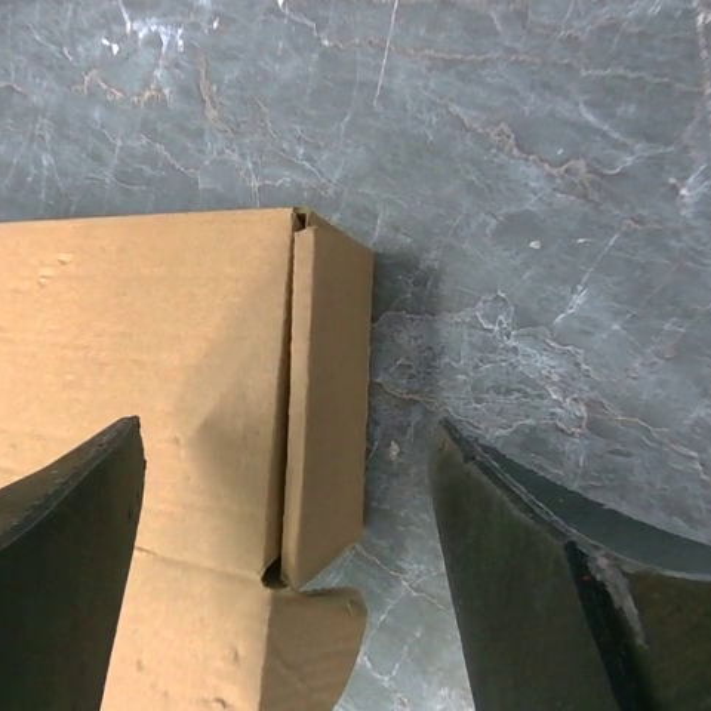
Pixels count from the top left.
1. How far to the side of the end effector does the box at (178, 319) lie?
29 millimetres left
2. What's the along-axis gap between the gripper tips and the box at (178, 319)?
35 millimetres
